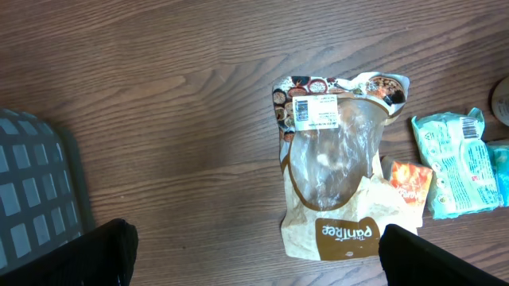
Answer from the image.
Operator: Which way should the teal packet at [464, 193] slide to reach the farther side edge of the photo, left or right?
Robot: left
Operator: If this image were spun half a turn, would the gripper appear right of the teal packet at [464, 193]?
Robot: yes
